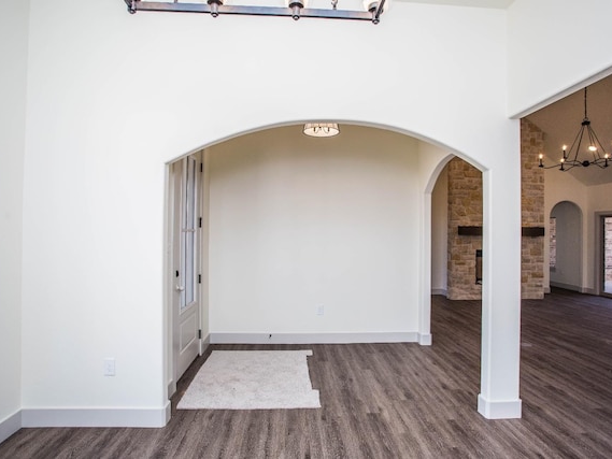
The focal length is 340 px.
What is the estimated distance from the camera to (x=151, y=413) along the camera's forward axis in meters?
2.56

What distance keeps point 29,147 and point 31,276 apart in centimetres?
96

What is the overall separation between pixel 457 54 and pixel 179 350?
12.0 ft

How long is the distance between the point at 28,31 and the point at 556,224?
11.5m

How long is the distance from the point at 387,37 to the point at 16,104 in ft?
9.25

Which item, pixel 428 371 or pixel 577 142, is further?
pixel 577 142

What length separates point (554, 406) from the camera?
9.23 ft

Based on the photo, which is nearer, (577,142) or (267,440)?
(267,440)

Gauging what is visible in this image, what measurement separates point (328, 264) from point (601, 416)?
2951 mm

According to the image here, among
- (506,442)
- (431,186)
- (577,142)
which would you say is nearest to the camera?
(506,442)

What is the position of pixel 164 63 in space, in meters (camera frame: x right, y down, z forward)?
(-1.09, -1.27, 2.62)

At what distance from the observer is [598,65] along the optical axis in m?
1.88

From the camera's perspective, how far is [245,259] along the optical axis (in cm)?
442

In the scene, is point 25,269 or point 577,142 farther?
point 577,142

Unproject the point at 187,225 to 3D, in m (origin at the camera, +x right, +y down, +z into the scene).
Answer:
(-1.26, -0.05, 3.64)

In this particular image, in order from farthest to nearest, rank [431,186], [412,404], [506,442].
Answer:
[431,186] → [412,404] → [506,442]

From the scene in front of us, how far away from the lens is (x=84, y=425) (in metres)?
2.57

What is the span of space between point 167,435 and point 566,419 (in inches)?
121

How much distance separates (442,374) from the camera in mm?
3471

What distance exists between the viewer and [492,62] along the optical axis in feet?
8.89

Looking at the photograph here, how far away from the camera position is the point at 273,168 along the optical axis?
4435 mm

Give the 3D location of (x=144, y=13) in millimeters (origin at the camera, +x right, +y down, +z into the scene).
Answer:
(-1240, -1665, 2628)

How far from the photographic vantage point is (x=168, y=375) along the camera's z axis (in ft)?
9.50
